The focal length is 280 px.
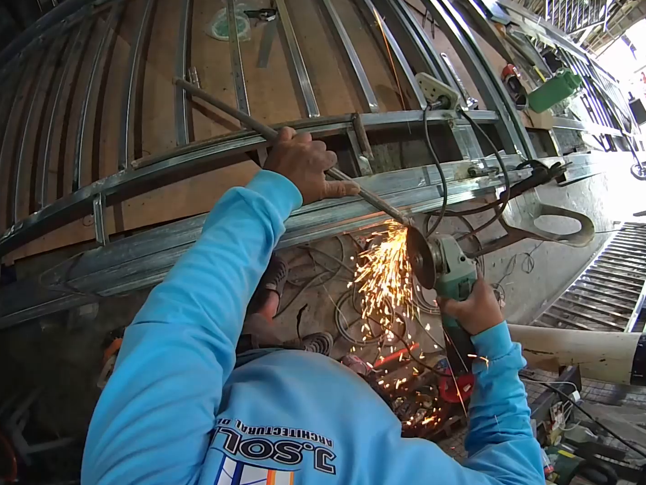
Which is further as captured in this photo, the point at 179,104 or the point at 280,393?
the point at 179,104

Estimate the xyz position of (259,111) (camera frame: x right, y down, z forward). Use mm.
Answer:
(-134, -267, 525)

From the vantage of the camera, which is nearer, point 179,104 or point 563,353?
point 179,104

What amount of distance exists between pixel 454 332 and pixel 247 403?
0.353 meters

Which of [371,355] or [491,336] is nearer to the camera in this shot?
[491,336]

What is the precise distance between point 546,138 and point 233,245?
3.640ft

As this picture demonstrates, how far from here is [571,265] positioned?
1.469 m

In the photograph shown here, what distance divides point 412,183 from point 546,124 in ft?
2.567

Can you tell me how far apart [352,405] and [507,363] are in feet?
0.796

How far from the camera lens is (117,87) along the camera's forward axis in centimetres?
40.8

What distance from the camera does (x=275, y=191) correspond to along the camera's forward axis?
37.0cm

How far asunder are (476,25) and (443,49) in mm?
477

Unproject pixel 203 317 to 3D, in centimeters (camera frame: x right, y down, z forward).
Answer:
(-12.2, 7.5, 25.9)

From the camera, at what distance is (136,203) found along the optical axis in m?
0.470

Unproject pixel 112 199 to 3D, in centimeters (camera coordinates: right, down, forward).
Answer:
(-42.3, -8.2, 43.6)

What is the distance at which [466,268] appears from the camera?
390mm

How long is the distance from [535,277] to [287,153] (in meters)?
1.851

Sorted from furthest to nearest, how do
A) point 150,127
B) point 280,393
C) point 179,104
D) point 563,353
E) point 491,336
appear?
point 563,353 > point 150,127 > point 179,104 > point 491,336 > point 280,393

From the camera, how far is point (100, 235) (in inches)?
13.76

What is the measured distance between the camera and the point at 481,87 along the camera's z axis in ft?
1.829

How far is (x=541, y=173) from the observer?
1.455 ft

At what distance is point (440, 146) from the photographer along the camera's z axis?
0.656 m

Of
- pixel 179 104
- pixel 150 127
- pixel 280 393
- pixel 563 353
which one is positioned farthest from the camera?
pixel 563 353
